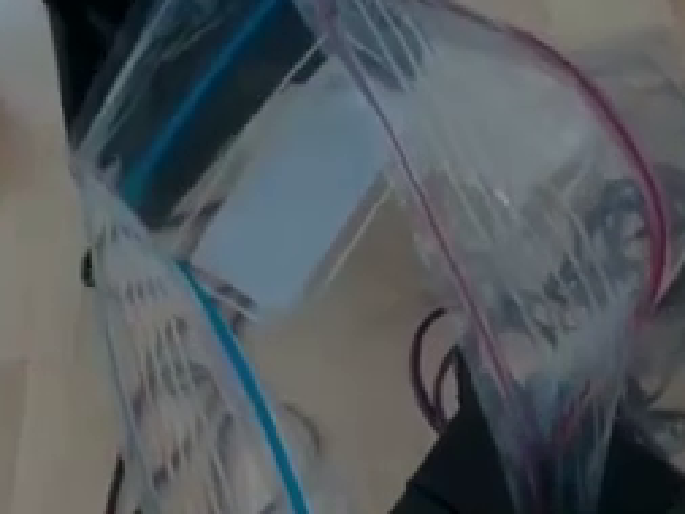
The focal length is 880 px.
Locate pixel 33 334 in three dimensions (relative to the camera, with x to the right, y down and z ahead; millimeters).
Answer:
(-112, 29, 340)

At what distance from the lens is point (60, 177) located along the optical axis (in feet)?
1.234

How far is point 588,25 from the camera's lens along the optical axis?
317mm

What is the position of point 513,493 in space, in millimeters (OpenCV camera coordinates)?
(15, 20, 73)

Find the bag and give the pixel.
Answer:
(477, 231)

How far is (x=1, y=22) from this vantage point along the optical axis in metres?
0.446

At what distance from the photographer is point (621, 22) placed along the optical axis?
0.312m

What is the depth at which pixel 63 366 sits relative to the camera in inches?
12.85

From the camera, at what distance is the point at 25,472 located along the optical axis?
0.310 meters

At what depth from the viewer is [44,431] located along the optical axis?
316 millimetres

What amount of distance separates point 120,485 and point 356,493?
8.6 centimetres

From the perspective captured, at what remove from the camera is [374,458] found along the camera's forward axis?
0.840 ft
